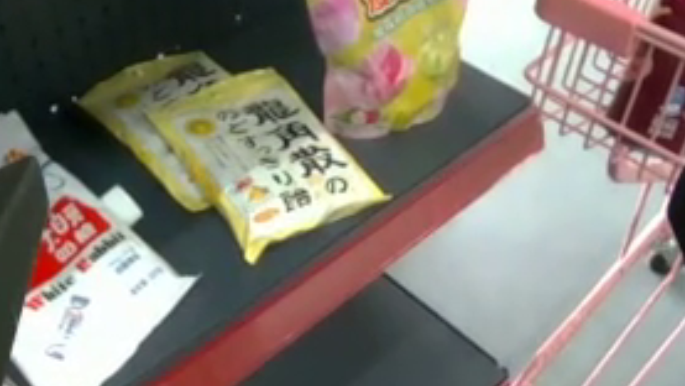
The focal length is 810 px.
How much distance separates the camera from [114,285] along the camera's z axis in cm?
55.4

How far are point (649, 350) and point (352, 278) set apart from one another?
66.9 cm

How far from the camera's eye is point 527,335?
1177 mm

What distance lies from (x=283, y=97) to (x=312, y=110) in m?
0.030

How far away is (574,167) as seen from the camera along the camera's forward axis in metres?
1.441

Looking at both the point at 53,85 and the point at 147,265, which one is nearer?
the point at 147,265

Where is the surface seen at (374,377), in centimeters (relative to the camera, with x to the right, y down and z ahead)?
(3.6, 22.2, 95.7)

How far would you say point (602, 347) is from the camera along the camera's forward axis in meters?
1.135

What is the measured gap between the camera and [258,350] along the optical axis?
59.0 centimetres

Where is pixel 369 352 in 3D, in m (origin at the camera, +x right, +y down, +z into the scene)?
(0.030, 0.196, 0.977)

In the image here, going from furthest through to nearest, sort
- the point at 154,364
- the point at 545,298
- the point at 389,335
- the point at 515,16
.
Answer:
1. the point at 515,16
2. the point at 545,298
3. the point at 389,335
4. the point at 154,364

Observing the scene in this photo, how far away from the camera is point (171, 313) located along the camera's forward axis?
57.0 cm

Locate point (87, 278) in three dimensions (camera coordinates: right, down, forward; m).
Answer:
(-0.179, 0.060, 0.550)

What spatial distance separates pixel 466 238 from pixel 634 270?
25.7 centimetres

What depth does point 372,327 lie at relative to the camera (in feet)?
3.285

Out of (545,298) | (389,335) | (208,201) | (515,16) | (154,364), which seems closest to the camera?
(154,364)

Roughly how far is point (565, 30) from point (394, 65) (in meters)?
0.189

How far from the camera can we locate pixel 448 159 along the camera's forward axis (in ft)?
2.299

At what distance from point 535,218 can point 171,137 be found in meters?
0.816

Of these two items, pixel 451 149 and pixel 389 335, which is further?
pixel 389 335

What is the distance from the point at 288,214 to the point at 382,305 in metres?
0.435

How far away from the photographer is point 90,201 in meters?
0.588

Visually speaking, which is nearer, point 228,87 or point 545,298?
point 228,87
